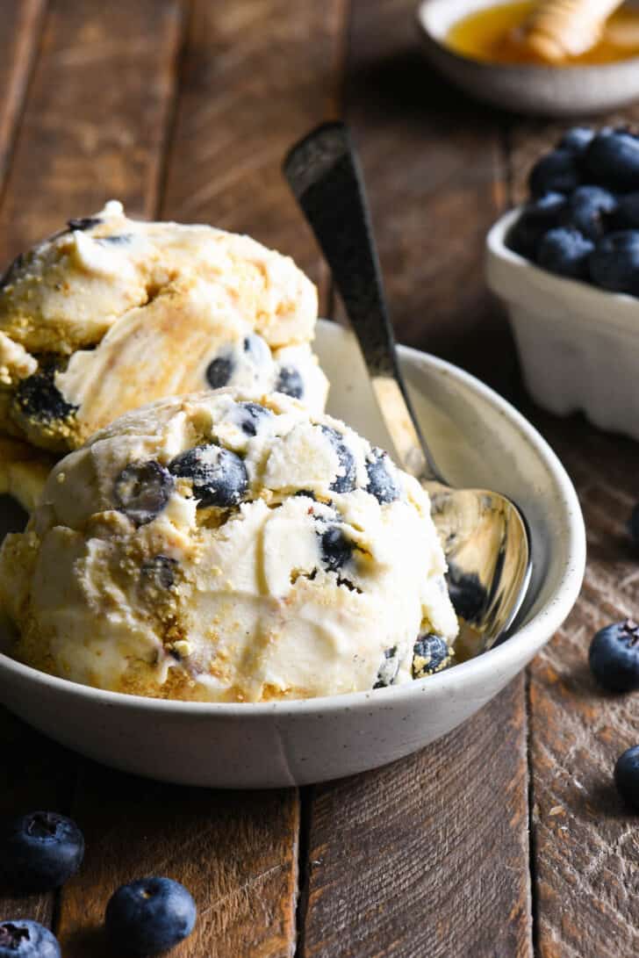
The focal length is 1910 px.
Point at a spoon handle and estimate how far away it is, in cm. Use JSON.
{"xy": [355, 275], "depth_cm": 45.5}
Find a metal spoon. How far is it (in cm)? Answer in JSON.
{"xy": [360, 287], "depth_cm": 45.2}
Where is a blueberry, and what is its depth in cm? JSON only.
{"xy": [212, 474], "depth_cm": 35.7}
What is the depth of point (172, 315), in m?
0.392
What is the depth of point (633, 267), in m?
0.454
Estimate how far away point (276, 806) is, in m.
0.368
